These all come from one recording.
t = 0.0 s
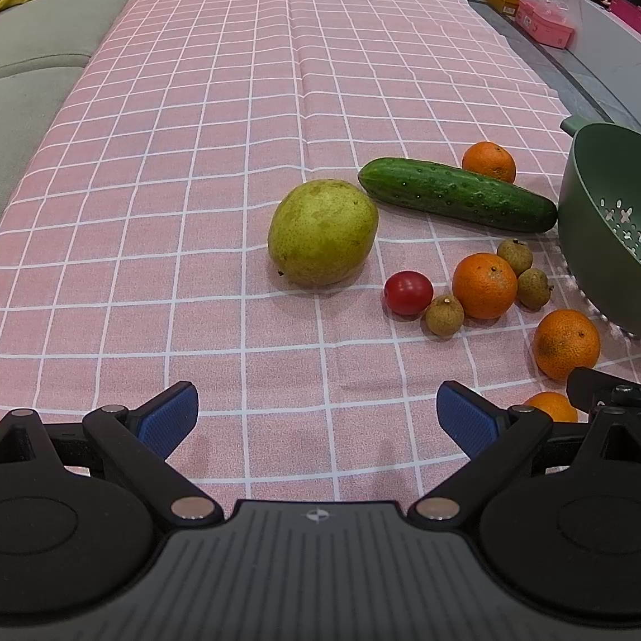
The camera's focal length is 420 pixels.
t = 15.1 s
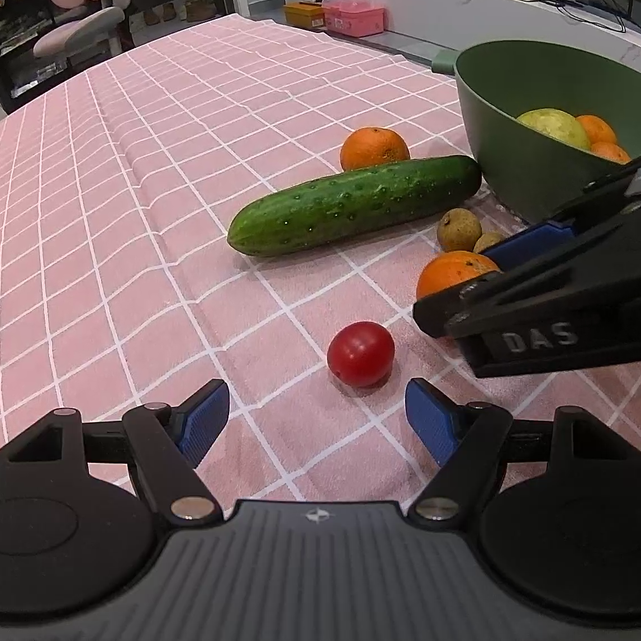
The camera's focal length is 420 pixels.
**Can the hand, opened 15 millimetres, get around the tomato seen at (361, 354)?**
No.

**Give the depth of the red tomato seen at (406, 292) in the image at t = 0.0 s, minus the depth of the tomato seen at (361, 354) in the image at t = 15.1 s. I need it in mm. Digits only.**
74

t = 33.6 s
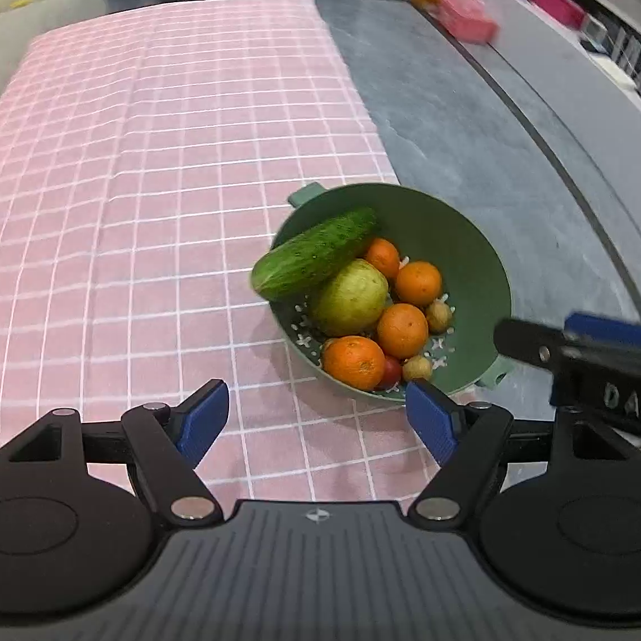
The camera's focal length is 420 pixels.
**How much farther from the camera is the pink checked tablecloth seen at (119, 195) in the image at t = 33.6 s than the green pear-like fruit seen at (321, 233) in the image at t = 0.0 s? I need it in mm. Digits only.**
207

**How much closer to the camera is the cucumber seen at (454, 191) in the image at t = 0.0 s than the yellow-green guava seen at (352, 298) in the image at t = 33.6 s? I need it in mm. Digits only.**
49

